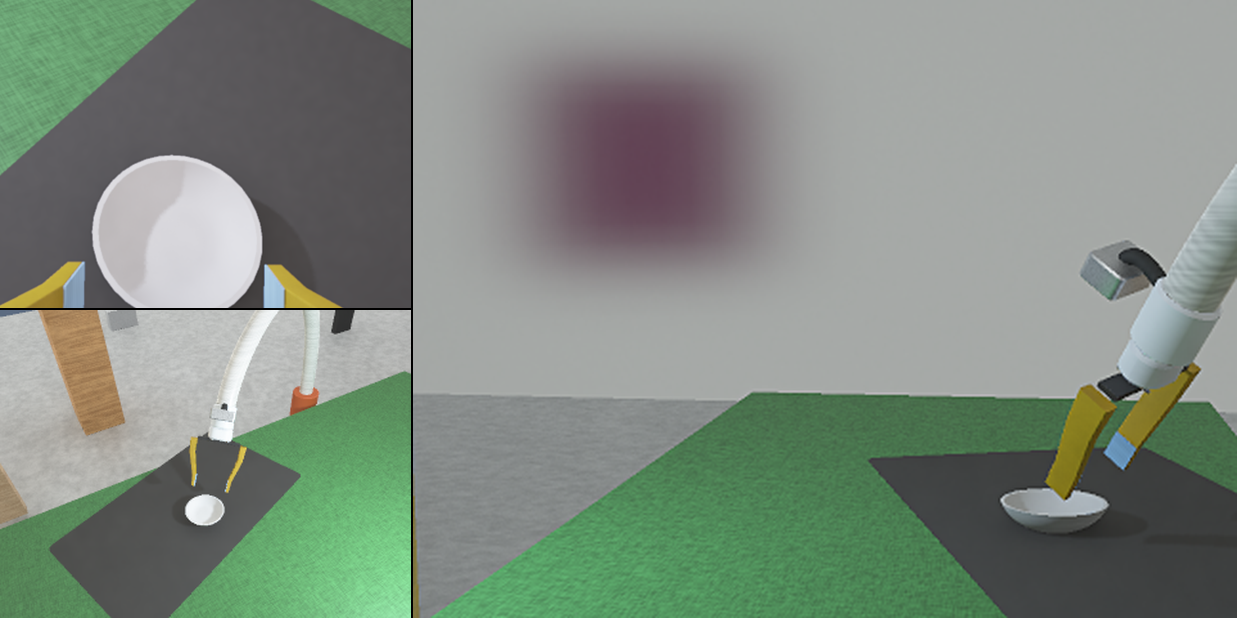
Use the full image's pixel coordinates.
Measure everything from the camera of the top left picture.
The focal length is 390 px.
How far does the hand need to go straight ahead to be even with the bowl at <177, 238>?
6.7cm
